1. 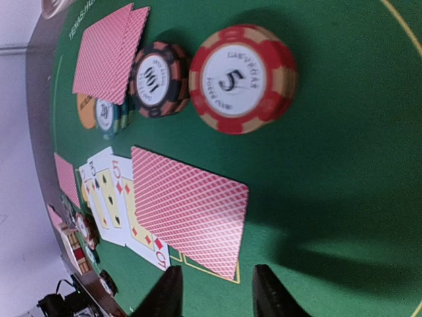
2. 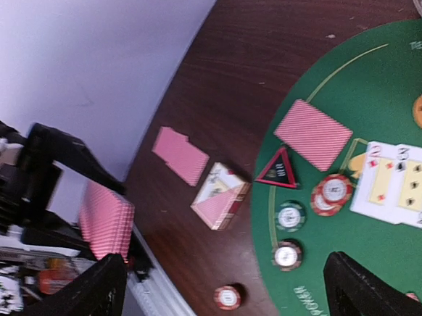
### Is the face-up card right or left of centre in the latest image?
right

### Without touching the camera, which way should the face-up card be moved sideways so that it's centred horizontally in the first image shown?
right

